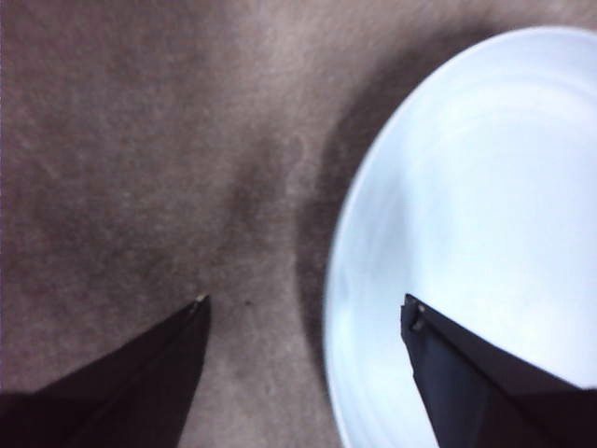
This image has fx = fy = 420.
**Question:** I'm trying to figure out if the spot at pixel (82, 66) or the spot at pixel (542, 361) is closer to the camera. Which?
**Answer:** the spot at pixel (82, 66)

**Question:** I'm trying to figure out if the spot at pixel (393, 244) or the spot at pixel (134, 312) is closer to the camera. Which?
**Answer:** the spot at pixel (134, 312)

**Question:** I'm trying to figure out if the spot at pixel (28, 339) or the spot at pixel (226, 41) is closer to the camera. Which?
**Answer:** the spot at pixel (28, 339)

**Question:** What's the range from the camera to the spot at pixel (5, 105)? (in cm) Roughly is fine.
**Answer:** 12 centimetres

